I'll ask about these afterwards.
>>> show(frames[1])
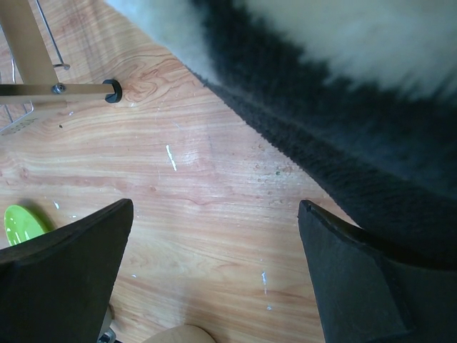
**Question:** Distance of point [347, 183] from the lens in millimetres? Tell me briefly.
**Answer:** 77 mm.

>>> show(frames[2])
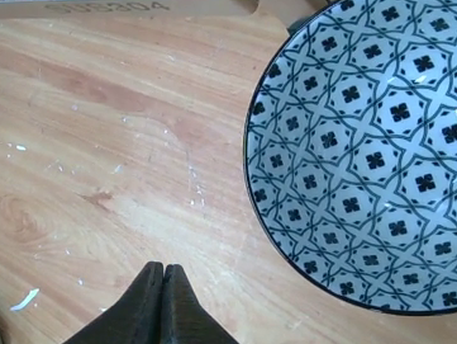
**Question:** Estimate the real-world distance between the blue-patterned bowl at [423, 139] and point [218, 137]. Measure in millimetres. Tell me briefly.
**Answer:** Roughly 102 mm.

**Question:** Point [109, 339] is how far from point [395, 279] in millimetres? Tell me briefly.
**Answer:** 136 mm or so.

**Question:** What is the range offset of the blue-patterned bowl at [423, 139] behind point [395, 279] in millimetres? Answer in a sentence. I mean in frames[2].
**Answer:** Depth difference is 29 mm.

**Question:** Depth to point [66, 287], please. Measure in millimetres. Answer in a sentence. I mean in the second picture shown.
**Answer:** I'd estimate 315 mm.

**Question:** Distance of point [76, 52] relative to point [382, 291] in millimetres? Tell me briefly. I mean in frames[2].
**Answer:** About 229 mm apart.

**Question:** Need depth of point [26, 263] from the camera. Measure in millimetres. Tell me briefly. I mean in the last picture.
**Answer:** Estimated at 329 mm.

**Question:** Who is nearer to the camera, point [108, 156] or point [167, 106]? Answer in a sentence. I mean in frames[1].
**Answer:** The closer one is point [167, 106].

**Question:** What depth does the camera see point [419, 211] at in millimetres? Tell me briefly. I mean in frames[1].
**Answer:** Estimated at 67 mm.

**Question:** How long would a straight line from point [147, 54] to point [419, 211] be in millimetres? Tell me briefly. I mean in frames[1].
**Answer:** 247 mm

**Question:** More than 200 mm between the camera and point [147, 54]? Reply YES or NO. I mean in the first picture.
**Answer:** YES.

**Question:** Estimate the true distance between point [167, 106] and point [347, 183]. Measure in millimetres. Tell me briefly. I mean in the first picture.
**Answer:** Roughly 210 mm in a straight line.

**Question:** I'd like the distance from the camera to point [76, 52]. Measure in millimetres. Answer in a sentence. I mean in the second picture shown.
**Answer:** It's roughly 308 mm from the lens.

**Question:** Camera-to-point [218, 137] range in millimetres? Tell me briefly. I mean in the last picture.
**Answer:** 269 mm.

